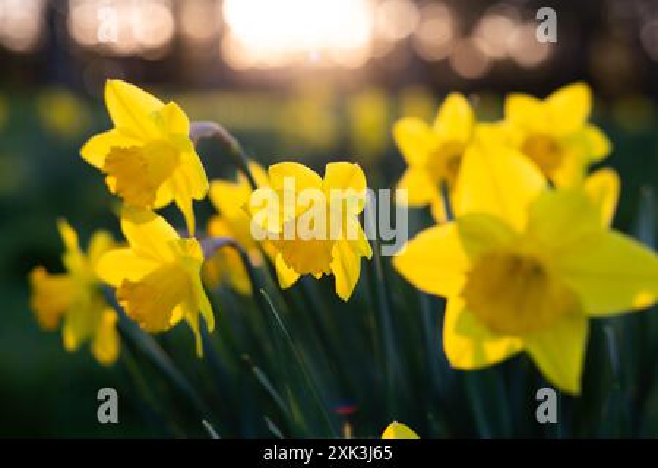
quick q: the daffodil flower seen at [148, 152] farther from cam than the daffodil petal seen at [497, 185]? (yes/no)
Yes.

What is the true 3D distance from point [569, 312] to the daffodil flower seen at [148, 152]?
Roughly 8.3 inches in a straight line.

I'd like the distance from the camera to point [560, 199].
It's about 18.6 inches away.

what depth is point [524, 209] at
19.0 inches or so.

